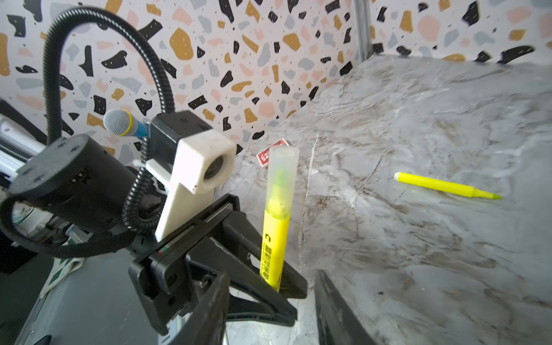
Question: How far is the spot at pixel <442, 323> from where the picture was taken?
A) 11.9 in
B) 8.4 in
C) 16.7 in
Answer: B)

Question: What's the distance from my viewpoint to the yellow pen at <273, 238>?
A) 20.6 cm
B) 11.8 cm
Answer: B)

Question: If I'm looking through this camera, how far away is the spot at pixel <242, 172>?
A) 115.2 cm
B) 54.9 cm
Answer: B)

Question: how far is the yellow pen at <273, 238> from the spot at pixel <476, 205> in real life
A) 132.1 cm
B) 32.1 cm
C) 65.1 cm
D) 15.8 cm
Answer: B)

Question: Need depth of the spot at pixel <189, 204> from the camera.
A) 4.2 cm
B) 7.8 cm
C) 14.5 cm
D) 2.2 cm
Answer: C)

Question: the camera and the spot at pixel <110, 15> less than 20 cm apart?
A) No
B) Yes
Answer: B)

